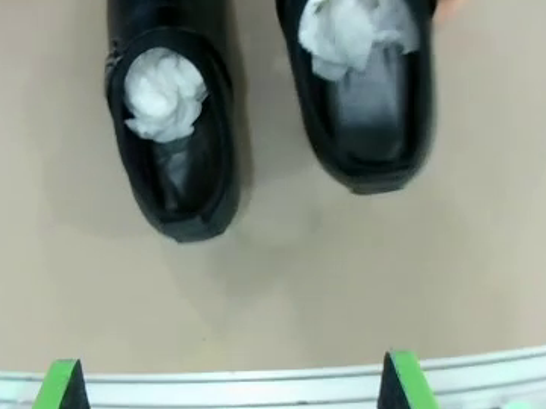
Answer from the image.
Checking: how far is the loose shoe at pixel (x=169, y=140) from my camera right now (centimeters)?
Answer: 32.3
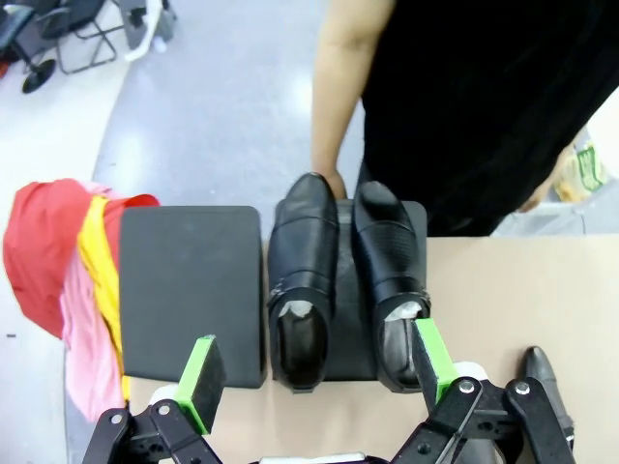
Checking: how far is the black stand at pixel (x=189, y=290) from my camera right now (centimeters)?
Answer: 46.0
